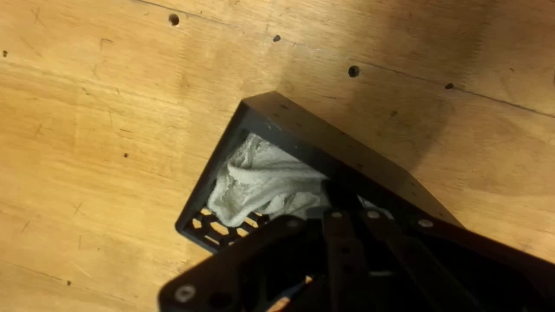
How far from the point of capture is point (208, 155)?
0.298 m

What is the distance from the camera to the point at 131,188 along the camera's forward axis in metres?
0.316

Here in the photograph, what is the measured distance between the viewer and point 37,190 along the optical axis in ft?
1.083

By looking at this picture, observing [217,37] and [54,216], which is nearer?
[217,37]

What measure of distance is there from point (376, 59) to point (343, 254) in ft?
0.678

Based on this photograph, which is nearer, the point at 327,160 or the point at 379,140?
the point at 327,160

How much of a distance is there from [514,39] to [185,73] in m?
0.266

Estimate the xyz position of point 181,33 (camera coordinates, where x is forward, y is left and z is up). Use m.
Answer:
(0.274, 0.084, 0.107)

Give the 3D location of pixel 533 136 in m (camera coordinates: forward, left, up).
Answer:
(0.260, -0.207, 0.017)

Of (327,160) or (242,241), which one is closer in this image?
(242,241)

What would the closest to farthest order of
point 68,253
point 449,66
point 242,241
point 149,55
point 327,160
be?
point 242,241
point 327,160
point 449,66
point 149,55
point 68,253

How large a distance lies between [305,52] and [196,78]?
0.321 feet

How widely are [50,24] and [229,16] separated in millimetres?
165

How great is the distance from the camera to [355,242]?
0.101 m

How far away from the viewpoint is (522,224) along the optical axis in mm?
279

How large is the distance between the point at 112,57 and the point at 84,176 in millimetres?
123

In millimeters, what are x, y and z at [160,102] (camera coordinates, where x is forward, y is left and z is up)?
(291, 108, 51)

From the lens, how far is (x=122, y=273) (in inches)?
13.49

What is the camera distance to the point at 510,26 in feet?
0.795

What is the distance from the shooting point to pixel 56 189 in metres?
0.327

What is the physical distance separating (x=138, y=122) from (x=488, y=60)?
30.3 centimetres

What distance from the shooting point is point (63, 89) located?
0.300 meters

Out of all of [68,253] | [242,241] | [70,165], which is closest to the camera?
[242,241]
